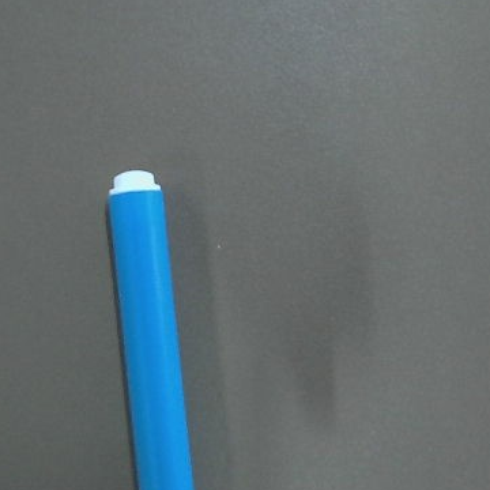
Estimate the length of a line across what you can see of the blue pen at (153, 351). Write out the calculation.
Actual size ~ 1.5 cm
Edges: (124, 354), (177, 349)
Size in pixels = sqrt((177 - 124)**2 + (354 - 349)**2) = 53 px
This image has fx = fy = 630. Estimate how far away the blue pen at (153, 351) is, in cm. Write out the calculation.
Distance = focal length * actual size / size in pixels = 630 * 1.5 / 53 = 17.8 cm
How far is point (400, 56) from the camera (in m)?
0.19
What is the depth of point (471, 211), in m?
0.19
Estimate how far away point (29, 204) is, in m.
0.19
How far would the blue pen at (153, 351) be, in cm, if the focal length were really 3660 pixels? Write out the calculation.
Distance = focal length * actual size / size in pixels = 3660 * 1.5 / 53 = 103.6 cm
